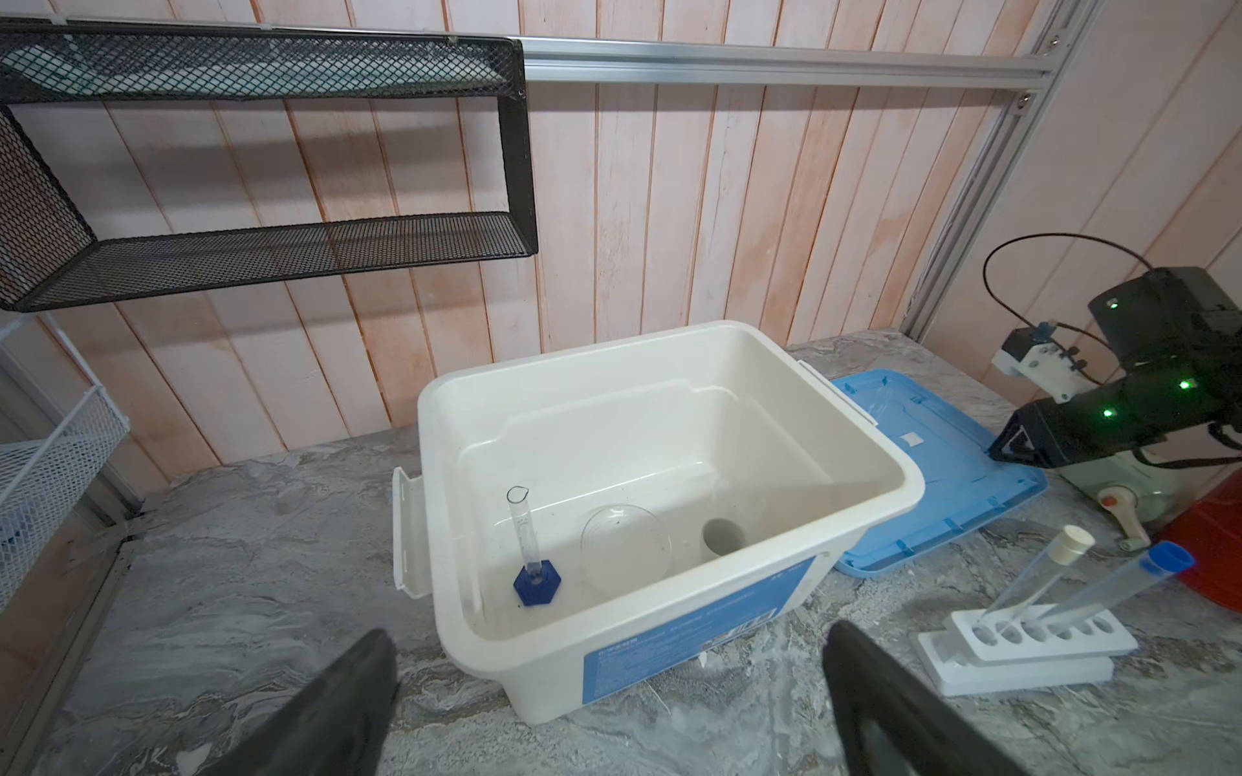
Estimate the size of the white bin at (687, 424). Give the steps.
True span ≈ 35.2 cm
Edge pixels: (404, 589), (843, 394)
Span in pixels = √((843 - 404)² + (589 - 394)²) = 480 px
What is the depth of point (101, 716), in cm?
32.8
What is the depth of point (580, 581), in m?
0.421
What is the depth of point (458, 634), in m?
0.216
